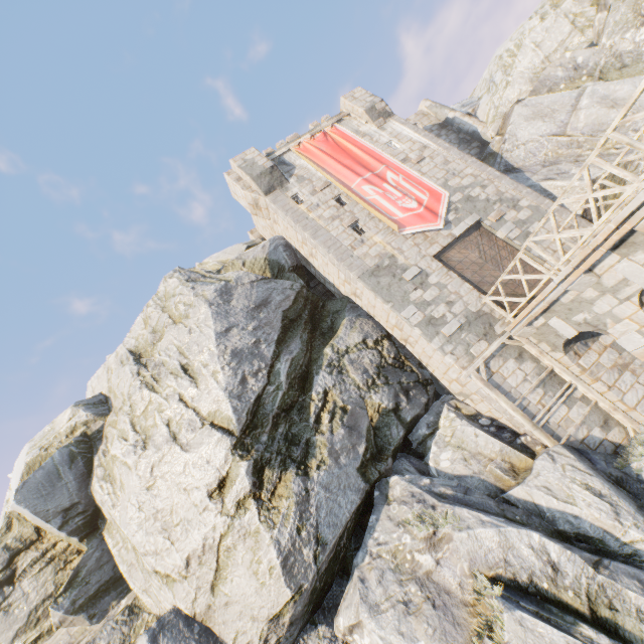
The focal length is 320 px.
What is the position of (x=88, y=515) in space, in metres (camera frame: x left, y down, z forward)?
(9.31, 7.71, 12.81)

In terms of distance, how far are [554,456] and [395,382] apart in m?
5.17

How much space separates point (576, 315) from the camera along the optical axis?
9.17m

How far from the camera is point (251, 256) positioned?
16.9 meters

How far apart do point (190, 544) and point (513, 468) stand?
32.1 feet

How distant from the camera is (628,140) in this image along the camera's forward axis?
5855mm

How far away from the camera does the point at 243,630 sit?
8398mm

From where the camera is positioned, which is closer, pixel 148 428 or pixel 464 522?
pixel 464 522

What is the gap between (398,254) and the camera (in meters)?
13.5

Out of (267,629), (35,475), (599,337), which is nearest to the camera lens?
(267,629)

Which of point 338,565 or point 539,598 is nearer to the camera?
point 539,598

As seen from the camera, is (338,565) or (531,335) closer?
(338,565)

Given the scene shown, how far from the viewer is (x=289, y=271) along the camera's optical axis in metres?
15.5

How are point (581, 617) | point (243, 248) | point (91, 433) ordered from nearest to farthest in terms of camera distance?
1. point (581, 617)
2. point (91, 433)
3. point (243, 248)

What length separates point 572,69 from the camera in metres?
17.9

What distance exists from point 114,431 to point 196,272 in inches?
315

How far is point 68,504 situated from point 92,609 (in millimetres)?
3700

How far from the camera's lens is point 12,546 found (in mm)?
12992

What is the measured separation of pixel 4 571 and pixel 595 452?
21.8 meters

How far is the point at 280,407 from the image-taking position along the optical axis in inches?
429

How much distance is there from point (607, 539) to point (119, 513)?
563 inches

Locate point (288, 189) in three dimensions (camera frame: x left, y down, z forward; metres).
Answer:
(1.65, -6.46, 15.73)

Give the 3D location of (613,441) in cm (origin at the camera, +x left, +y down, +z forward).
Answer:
(-881, 361, 974)
